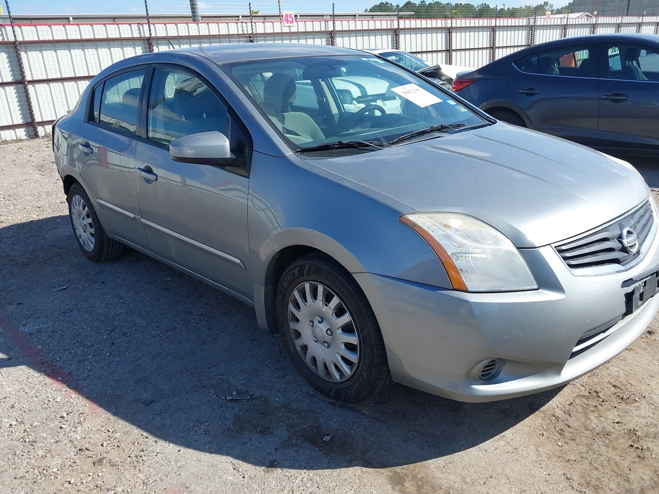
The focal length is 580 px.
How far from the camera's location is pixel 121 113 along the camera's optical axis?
420 centimetres

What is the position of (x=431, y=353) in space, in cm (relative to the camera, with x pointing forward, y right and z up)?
(237, 42, -44)

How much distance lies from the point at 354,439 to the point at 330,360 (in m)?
0.39

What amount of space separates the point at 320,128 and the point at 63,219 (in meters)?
4.31

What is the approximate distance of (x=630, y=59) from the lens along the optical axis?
6669mm

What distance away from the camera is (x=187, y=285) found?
4.45 metres

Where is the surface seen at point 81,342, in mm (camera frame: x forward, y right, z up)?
(3677, -1575, -603)

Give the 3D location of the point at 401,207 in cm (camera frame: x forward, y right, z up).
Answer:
(245, 30, 17)

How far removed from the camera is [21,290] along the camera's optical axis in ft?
15.0

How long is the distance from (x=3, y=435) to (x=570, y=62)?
22.8 ft

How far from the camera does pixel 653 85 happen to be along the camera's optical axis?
6435 mm

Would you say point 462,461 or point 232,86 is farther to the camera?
point 232,86

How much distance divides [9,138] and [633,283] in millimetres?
13736

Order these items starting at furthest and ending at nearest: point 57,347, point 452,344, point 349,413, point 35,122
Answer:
point 35,122, point 57,347, point 349,413, point 452,344

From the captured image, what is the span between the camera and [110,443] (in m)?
2.70

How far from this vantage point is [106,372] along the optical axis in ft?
10.9

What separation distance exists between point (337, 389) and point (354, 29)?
700 inches

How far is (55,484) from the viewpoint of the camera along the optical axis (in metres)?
2.47

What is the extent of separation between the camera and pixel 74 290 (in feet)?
14.7

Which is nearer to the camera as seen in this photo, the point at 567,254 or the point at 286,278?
the point at 567,254

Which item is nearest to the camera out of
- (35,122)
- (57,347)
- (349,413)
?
(349,413)

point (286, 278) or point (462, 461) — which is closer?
point (462, 461)

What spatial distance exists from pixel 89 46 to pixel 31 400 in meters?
13.0
